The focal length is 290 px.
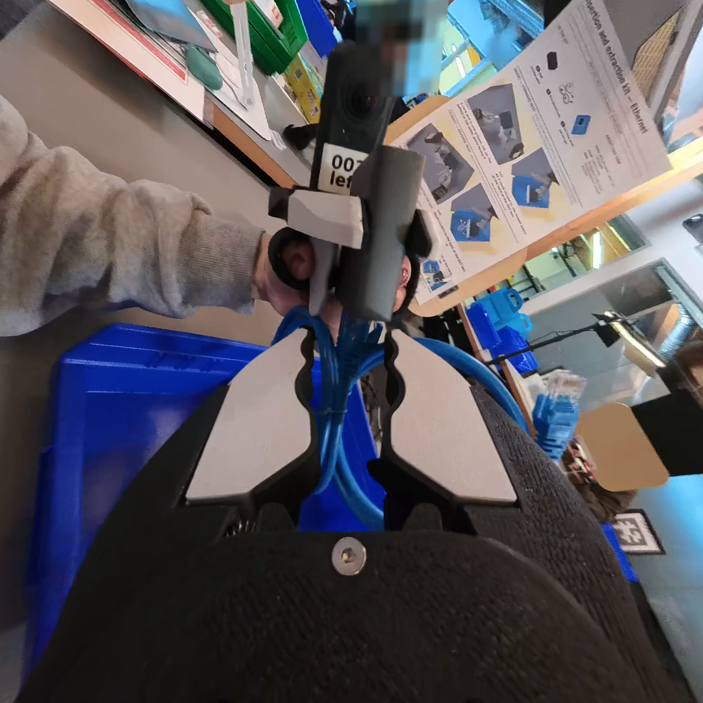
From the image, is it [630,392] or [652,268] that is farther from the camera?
[652,268]

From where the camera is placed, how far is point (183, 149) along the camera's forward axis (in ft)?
1.541

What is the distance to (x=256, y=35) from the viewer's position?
0.679m

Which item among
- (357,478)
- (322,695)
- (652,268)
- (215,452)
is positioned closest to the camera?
(322,695)

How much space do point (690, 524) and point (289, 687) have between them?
406.7 centimetres

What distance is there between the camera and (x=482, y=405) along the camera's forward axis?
3.39 inches

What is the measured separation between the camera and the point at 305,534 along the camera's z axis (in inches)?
2.09

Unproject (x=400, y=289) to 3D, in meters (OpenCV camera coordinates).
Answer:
(0.025, -0.032, 0.152)

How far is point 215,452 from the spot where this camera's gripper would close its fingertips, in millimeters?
86

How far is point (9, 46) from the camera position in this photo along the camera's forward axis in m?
0.317

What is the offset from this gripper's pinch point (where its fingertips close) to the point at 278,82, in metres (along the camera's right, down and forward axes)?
(-0.199, -0.726, 0.660)

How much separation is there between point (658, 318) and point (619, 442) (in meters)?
4.126

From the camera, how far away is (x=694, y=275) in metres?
2.878

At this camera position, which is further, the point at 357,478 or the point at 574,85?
the point at 574,85

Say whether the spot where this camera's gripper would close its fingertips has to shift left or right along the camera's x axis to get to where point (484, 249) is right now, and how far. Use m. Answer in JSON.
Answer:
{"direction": "right", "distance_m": 0.244}

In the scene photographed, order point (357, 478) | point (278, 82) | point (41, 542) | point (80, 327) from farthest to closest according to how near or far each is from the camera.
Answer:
point (278, 82) → point (357, 478) → point (80, 327) → point (41, 542)

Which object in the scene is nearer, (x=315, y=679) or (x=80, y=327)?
(x=315, y=679)

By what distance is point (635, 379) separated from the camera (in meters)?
2.980

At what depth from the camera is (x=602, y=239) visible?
389.9 centimetres

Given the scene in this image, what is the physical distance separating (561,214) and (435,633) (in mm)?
667

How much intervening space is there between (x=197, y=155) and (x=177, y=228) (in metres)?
0.381

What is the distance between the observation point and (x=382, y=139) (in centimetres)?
20.3

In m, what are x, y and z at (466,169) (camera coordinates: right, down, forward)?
(0.202, -0.321, 0.520)

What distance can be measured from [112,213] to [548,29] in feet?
2.158

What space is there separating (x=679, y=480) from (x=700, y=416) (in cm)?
246.0

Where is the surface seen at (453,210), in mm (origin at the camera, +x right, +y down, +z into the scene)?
(185, -256, 534)

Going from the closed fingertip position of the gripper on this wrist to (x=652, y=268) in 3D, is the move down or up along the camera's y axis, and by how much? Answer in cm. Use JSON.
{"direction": "up", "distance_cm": 89.0}
